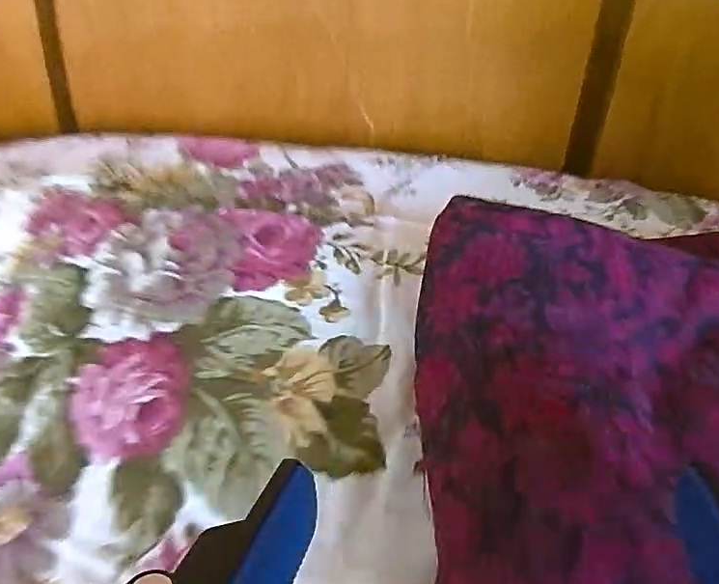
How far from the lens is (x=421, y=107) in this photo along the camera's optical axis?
0.369 meters

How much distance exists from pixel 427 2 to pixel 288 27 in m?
0.089

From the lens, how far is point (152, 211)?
0.291m

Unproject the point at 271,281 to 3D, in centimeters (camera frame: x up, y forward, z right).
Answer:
(0.5, 25.1, -3.7)

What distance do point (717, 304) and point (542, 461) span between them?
79 mm

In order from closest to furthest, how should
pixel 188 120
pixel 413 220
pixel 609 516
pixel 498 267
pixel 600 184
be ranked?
pixel 609 516 → pixel 498 267 → pixel 413 220 → pixel 600 184 → pixel 188 120

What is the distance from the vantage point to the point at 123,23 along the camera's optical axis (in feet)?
1.210

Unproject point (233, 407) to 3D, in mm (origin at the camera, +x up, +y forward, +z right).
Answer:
(-40, 209, -46)

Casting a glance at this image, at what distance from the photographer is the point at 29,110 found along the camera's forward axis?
0.429 m

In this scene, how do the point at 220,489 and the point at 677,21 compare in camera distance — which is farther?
the point at 677,21

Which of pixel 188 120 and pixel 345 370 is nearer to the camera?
pixel 345 370

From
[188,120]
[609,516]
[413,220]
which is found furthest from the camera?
[188,120]

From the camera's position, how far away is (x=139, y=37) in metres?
0.374

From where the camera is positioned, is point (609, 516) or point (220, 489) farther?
point (220, 489)

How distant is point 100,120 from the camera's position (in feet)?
1.396

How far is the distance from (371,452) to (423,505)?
0.026 meters

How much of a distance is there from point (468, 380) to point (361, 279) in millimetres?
102

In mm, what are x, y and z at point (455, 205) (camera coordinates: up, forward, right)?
(29, 197, 31)

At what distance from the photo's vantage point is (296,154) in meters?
0.355

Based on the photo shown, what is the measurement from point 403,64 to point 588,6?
11.7 centimetres

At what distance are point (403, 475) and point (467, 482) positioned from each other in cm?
5.3

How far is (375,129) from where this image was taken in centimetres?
38.6

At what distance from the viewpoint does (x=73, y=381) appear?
220 millimetres
